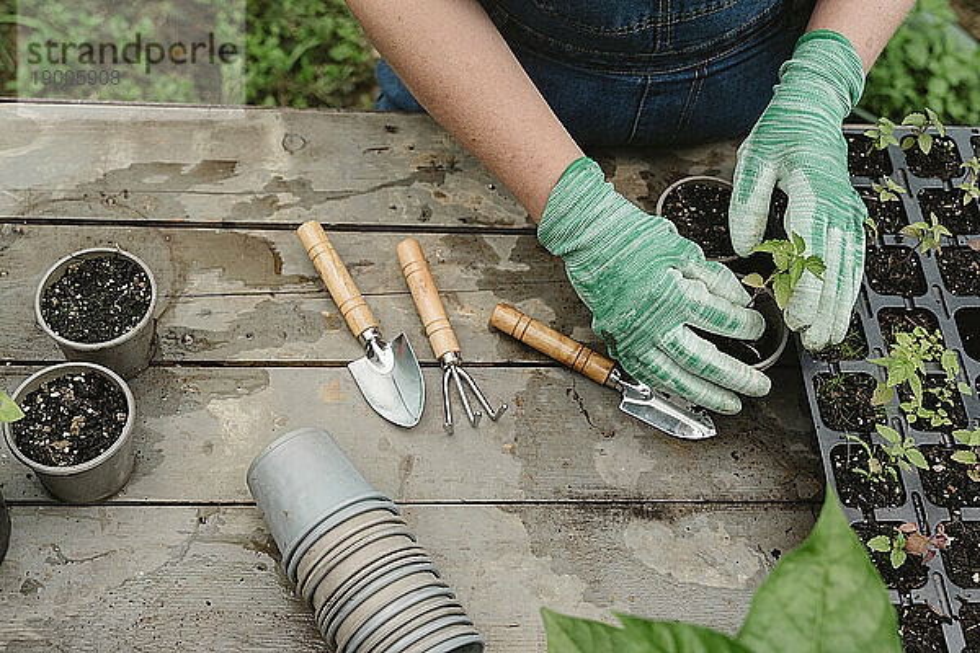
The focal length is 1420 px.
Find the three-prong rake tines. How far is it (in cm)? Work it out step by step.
Position in the image: (441, 335)
Endpoints: (404, 240), (476, 425)
Apparent size = √((476 - 404)² + (425 - 240)²) = 199 px
Physical size ≈ 16.8 cm
Distance from the camera = focal length × physical size / apparent size = 1420 × 16.8 / 199 = 119.9 cm
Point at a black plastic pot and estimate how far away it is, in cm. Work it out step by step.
Position in the image: (115, 348)
Endpoints: (57, 262), (142, 369)
Apparent size = √((142 - 57)² + (369 - 262)²) = 137 px
Physical size ≈ 11.0 cm
Distance from the camera = focal length × physical size / apparent size = 1420 × 11.0 / 137 = 114.0 cm
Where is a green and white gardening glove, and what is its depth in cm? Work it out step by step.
Position in the image: (807, 183)
Endpoints: (807, 33), (814, 350)
Apparent size = √((814 - 807)² + (350 - 33)²) = 317 px
Physical size ≈ 26.5 cm
Distance from the camera = focal length × physical size / apparent size = 1420 × 26.5 / 317 = 118.7 cm
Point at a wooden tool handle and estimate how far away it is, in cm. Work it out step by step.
Position in the image: (551, 343)
Endpoints: (494, 310), (610, 373)
Apparent size = √((610 - 494)² + (373 - 310)²) = 132 px
Physical size ≈ 11.1 cm
Distance from the camera = focal length × physical size / apparent size = 1420 × 11.1 / 132 = 119.4 cm
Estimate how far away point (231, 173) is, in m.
1.27
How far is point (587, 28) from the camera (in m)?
1.22
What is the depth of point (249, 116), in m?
1.30
